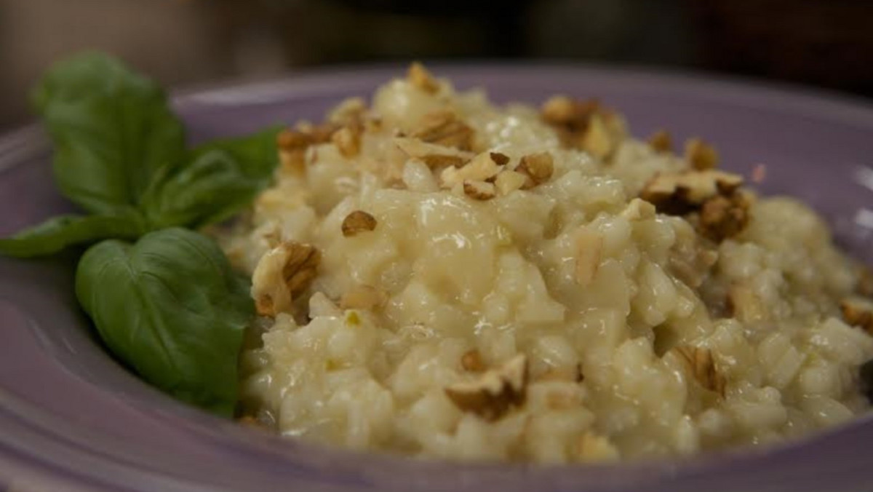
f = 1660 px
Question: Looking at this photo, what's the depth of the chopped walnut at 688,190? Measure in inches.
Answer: About 12.9 in.

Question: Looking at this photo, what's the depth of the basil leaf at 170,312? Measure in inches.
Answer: About 11.5 in.

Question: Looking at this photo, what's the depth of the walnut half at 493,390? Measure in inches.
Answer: About 10.4 in.

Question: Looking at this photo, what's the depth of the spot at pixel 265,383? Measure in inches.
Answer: About 11.4 in.

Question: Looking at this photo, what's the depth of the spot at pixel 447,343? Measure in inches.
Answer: About 11.1 in.

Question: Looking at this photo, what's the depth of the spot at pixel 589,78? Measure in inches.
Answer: About 17.3 in.

